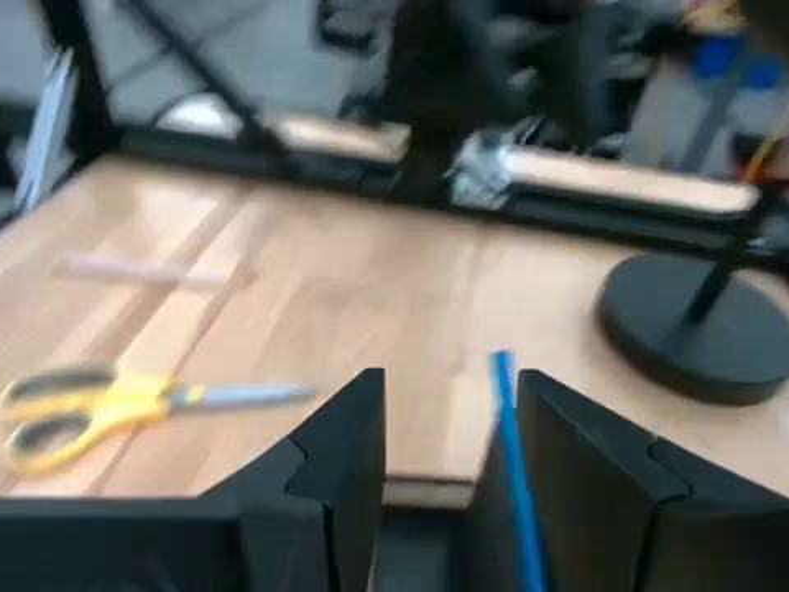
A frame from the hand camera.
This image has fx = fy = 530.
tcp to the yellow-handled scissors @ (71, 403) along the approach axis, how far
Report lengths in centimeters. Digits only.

19.2

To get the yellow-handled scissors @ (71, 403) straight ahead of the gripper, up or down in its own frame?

down

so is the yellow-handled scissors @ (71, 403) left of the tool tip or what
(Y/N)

Y

